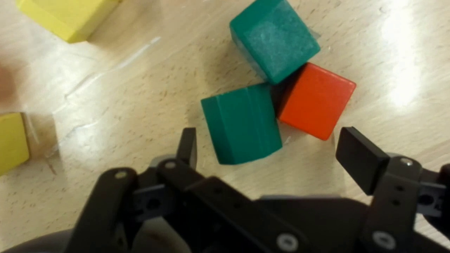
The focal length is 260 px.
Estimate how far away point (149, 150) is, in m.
0.186
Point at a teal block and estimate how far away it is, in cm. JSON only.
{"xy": [276, 38], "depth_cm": 13.3}
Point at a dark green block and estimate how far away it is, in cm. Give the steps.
Pixel: (242, 124)
Edge pixels: (234, 90), (253, 160)
Size in the image = sqrt((253 - 234)**2 + (160 - 90)**2) = 73 px
Actual size ~ 4.2 cm
Distance from the camera = focal length * actual size / size in the image = 260 * 4.2 / 73 = 15.0 cm
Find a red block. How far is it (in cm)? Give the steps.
Pixel: (318, 100)
Edge pixels: (299, 129), (329, 71)
Size in the image = sqrt((329 - 299)**2 + (129 - 71)**2) = 65 px
Actual size ~ 3.6 cm
Distance from the camera = focal length * actual size / size in the image = 260 * 3.6 / 65 = 14.4 cm
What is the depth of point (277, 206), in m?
0.089
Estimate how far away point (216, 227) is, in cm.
8.3
